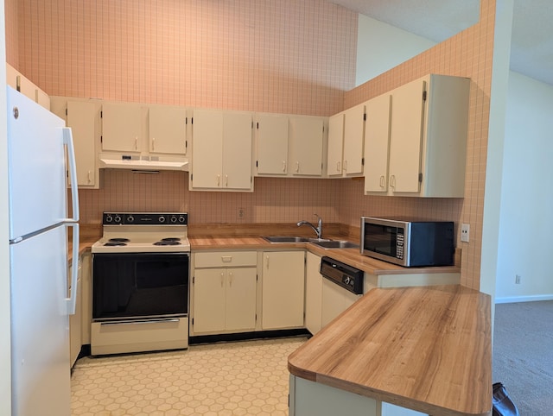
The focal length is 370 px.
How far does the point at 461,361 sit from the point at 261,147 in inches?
108

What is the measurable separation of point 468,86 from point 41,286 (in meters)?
2.57

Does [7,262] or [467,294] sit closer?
[7,262]

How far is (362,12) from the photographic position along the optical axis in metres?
4.00

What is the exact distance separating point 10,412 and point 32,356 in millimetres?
227

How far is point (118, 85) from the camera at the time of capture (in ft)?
11.7

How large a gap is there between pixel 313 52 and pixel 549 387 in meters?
3.63

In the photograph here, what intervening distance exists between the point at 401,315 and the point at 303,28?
10.8 feet

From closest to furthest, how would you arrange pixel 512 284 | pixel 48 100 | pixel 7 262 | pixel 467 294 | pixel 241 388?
1. pixel 7 262
2. pixel 467 294
3. pixel 241 388
4. pixel 48 100
5. pixel 512 284

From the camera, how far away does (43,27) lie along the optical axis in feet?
11.1

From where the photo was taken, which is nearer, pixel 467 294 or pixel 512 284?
pixel 467 294

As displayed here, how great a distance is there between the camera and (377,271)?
234 centimetres

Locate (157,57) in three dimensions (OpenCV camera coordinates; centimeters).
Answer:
(-116, -148, 362)

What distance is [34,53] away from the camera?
3395 mm

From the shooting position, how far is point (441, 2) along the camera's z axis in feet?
10.7

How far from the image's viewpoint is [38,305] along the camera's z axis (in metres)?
1.39

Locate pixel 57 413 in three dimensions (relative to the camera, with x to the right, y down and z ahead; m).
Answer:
(-1.00, 0.94, 1.69)

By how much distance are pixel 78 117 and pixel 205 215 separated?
1450mm

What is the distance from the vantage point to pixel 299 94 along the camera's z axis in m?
4.02

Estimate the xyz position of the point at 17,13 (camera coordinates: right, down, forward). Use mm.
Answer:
(-2321, -1748, 3316)

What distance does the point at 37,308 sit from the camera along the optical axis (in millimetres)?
1379

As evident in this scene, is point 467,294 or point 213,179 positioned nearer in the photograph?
point 467,294

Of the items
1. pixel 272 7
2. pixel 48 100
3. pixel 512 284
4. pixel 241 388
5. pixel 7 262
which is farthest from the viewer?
pixel 512 284
